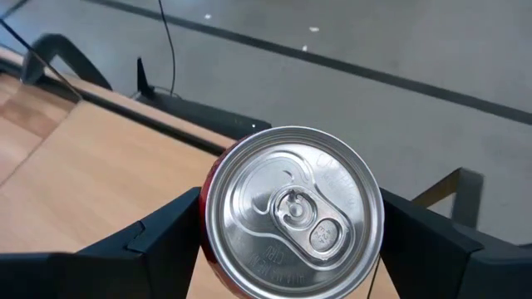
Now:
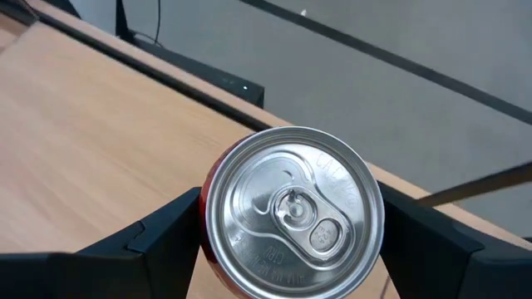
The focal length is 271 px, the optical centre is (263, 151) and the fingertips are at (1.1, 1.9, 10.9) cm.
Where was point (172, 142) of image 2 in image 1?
[185, 186]
